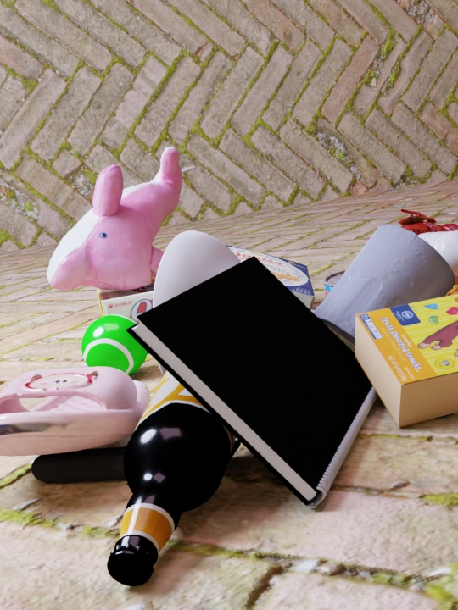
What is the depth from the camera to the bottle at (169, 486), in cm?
46.2
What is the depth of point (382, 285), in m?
0.648
